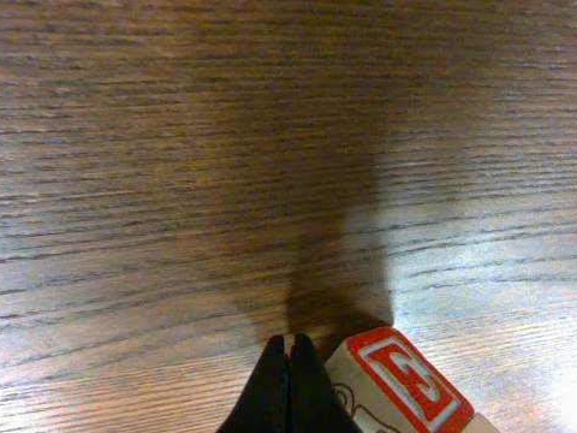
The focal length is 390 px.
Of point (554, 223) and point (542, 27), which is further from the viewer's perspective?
point (554, 223)

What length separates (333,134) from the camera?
0.258 ft

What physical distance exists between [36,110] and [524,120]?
0.100 m

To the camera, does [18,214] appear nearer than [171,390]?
Yes

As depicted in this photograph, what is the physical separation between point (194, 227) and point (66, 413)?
0.198ft

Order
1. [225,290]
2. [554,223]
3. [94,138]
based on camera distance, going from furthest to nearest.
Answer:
1. [554,223]
2. [225,290]
3. [94,138]

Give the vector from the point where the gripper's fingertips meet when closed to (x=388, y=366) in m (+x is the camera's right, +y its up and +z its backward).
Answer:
(0.025, -0.004, -0.002)

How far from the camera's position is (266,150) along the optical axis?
7.6cm

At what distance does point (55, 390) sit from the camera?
0.092 m

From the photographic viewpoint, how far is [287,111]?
0.074 metres

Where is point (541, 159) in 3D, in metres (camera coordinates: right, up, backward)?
(0.064, 0.015, -0.098)

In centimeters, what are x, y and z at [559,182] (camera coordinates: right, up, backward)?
(7.3, 0.9, -10.4)

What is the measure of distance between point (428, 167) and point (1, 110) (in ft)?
0.270

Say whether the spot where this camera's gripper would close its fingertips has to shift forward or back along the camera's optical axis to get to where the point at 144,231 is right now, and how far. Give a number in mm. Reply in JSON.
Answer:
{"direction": "back", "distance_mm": 17}

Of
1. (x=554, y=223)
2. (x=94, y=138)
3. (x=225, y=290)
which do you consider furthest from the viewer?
(x=554, y=223)

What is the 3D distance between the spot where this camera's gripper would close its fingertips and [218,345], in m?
0.019

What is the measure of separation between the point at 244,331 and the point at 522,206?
0.266 ft

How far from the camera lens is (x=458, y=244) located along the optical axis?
0.344ft

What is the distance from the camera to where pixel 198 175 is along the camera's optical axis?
75 millimetres

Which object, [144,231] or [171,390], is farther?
[171,390]

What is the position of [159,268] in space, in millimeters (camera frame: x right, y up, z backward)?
(-27, -11, -83)

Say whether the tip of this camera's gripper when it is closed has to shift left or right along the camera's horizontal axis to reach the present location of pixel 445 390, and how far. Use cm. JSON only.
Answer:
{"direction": "right", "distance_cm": 3.9}

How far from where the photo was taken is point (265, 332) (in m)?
0.101

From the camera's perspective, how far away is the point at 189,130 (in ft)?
0.231

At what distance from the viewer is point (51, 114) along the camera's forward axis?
0.064 meters

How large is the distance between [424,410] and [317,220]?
1.93 inches
